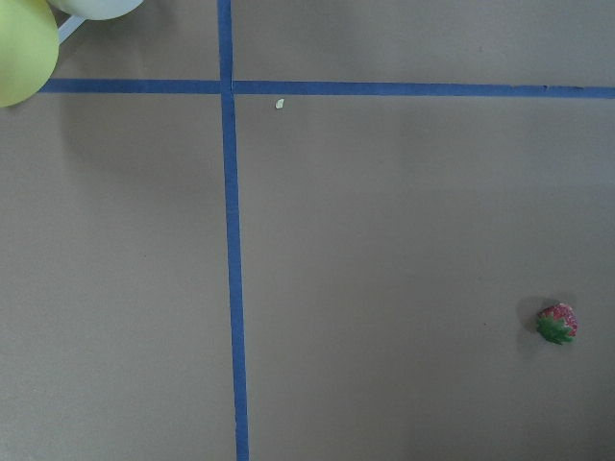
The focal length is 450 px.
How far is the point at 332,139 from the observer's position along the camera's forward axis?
13.78 inches

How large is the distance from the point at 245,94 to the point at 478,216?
0.215 m

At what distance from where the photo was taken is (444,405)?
38.9cm

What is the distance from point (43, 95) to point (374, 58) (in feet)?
0.799

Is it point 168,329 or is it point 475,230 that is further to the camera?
point 475,230

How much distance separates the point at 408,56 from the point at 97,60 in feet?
0.764

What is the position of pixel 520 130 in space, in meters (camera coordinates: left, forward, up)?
(-0.179, 0.376, 0.087)

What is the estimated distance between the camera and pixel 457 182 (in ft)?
1.219

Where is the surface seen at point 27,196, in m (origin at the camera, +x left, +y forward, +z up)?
(0.199, 0.317, 0.026)

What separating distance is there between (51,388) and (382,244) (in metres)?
0.276

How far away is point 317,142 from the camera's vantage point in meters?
0.348

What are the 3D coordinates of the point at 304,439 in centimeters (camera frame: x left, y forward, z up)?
(0.3, 37.0, -17.1)

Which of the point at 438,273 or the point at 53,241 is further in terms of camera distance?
the point at 438,273

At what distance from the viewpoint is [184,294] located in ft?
1.122

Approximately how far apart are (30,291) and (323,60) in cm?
27.7

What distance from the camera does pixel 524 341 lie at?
397mm

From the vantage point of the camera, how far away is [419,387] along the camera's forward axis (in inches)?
15.10

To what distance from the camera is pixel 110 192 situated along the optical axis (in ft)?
1.069

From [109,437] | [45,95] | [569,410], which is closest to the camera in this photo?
[45,95]

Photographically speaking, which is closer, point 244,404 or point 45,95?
point 45,95

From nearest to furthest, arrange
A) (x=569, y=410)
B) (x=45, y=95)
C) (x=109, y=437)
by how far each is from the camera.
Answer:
(x=45, y=95), (x=109, y=437), (x=569, y=410)

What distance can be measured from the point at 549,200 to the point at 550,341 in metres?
0.122

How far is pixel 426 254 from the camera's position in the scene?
1.223 feet
